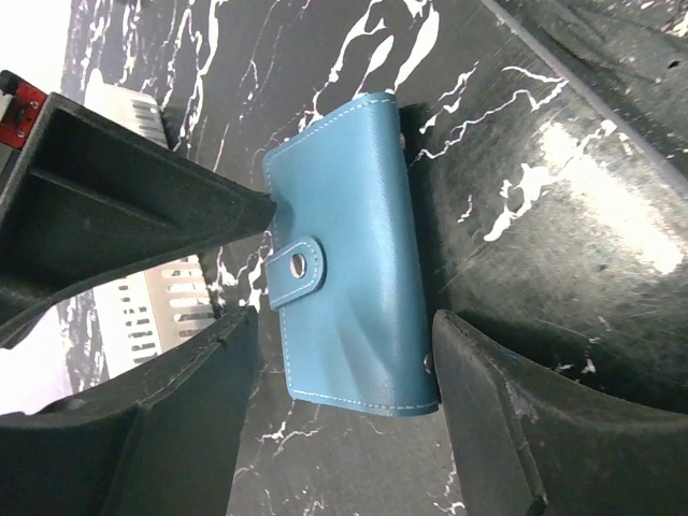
Question: How far does the camera sit from the spot at pixel column 99, row 149?
Answer: 154 mm

Question: Which sits closer to the camera, the spot at pixel column 599, row 68 or the spot at pixel column 307, row 360, in this frame?
Answer: the spot at pixel column 599, row 68

Question: Let me know how far beyond the spot at pixel column 621, row 220 the spot at pixel column 420, row 251 sits along the viewing direction.
Answer: 48 mm

Question: Is the spot at pixel column 48, row 54 less than 500 mm from the camera?
Answer: no

